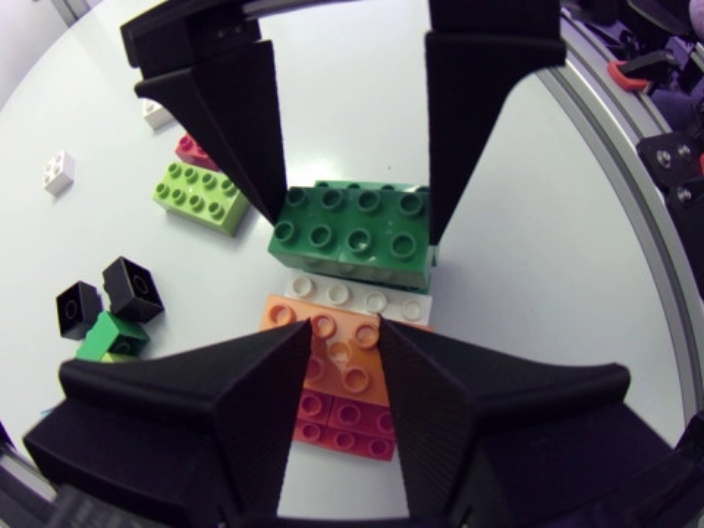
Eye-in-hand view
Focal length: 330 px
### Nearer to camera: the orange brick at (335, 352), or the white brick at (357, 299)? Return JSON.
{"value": "orange brick"}

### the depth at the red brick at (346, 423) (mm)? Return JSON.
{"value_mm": 122}

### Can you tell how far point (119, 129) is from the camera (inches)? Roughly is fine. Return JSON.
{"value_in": 9}

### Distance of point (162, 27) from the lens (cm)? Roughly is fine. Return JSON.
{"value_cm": 7}

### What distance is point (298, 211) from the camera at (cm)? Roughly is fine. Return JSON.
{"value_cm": 13}

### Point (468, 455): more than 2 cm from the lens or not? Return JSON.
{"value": true}

